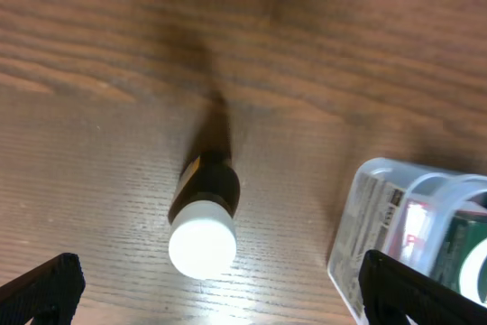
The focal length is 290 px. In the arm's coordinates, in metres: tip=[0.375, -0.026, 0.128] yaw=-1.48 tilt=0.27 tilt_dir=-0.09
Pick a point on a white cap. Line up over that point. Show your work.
White cap: at (203, 237)
Spot straight below the gripper: (208, 232)
Error right in the image: about -0.002 m
Error up in the image: about -0.003 m
Image right, in the arm's axes = (cos(yaw), sin(yaw)) = (cos(-1.48), sin(-1.48)) = (0.091, -0.996)
Image up, in the arm's axes = (-sin(yaw), cos(yaw)) = (0.996, 0.091)
Move = error right * image right + error up * image up = -0.002 * (0.091, -0.996) + (-0.003) * (0.996, 0.091) = (-0.003, 0.002) m
Goal = tip + move = (0.375, -0.026) + (-0.003, 0.002) = (0.372, -0.024) m
Length of the move = sqrt((-0.003)^2 + 0.002^2) = 0.004 m
Lined up before moving (within 0.02 m)? 0.004 < 0.02, so yes
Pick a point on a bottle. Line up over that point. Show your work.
Bottle: at (205, 202)
Spot straight below the gripper: (208, 232)
Error right in the image: about -0.001 m
Error up in the image: about 0.008 m
Image right, in the arm's axes = (cos(yaw), sin(yaw)) = (cos(-1.48), sin(-1.48)) = (0.091, -0.996)
Image up, in the arm's axes = (-sin(yaw), cos(yaw)) = (0.996, 0.091)
Move = error right * image right + error up * image up = -0.001 * (0.091, -0.996) + 0.008 * (0.996, 0.091) = (0.008, 0.002) m
Goal = tip + move = (0.375, -0.026) + (0.008, 0.002) = (0.383, -0.024) m
Length of the move = sqrt(0.008^2 + 0.002^2) = 0.008 m
Lined up before moving (within 0.02 m)? 0.008 < 0.02, so yes
